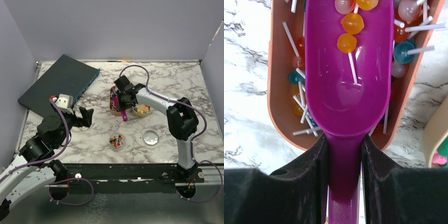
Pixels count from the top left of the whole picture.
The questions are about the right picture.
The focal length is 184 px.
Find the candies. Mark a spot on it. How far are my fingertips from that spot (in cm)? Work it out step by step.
Where the fingertips would meet: pixel (347, 137), depth: about 14.9 cm
Candies: pixel (352, 22), depth: about 12.7 cm
Ahead = object depth - fingertip depth = 12.7 - 14.9 = -2.2 cm
Right of the fingertips: about 0.4 cm
Down from the fingertips: about -8.3 cm
Total distance = sqrt(ahead^2 + right^2 + down^2) = sqrt((-2.2)^2 + 0.4^2 + (-8.3)^2) = 8.6 cm
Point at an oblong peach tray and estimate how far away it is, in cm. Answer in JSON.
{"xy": [275, 93], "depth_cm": 14.8}
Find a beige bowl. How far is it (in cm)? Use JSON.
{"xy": [447, 121], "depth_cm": 13.6}
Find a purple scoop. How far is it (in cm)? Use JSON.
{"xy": [345, 93], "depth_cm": 14.2}
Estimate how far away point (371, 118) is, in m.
0.128
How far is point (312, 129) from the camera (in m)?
0.165
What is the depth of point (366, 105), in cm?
13.6
